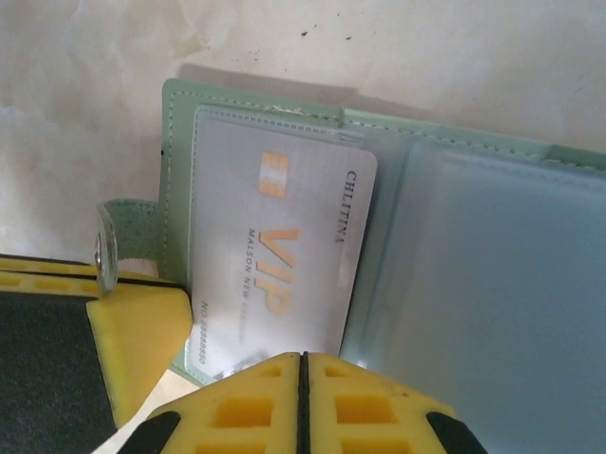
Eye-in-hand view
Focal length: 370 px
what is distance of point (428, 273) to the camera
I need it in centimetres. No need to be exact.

9 cm

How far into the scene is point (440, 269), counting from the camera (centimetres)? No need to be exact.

9 cm

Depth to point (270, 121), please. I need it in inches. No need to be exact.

4 in

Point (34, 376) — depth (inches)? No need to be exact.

3 in

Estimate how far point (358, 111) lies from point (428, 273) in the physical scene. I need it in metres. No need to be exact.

0.04 m

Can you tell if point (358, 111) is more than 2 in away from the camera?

yes

